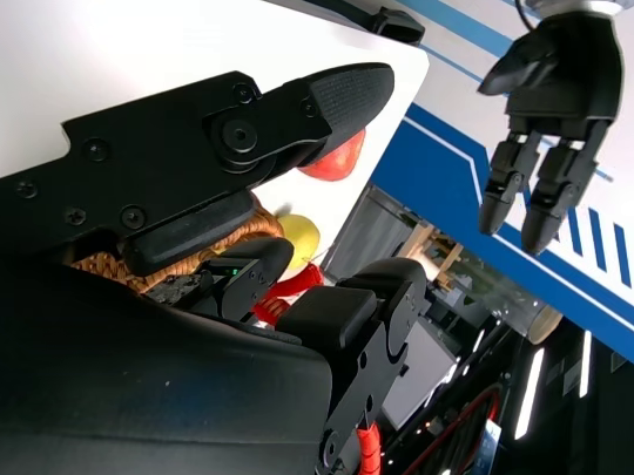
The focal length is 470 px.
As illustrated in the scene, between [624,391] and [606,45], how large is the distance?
4170 mm

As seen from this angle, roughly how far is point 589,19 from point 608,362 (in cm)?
451.5

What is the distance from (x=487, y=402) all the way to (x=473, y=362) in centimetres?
55.4

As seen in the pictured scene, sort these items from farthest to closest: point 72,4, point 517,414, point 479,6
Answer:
point 517,414 → point 479,6 → point 72,4

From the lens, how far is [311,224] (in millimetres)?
603

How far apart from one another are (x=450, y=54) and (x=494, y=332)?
195.88 inches

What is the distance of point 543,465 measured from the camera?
389.2 cm

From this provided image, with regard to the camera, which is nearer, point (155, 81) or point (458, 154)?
point (155, 81)

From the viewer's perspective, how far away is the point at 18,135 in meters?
0.218

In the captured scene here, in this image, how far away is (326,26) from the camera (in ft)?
1.231

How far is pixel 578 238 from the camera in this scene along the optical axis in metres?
1.092

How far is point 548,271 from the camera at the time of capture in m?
1.147

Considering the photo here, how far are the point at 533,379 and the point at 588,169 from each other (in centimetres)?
524.9

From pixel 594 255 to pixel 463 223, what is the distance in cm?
32.1

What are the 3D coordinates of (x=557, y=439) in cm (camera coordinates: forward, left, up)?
(394.0, -208.5, -175.5)

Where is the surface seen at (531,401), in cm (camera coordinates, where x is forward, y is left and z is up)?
(465.5, -219.2, -168.2)

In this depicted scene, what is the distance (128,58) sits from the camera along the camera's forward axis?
24.3 cm

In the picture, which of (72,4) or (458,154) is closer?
(72,4)

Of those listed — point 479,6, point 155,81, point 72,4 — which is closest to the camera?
point 72,4

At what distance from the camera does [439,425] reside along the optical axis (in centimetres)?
555.6

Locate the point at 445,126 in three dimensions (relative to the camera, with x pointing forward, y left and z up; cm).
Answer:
(115.4, -32.6, 28.3)

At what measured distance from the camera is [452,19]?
1.063 meters

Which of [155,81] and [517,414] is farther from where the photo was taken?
[517,414]
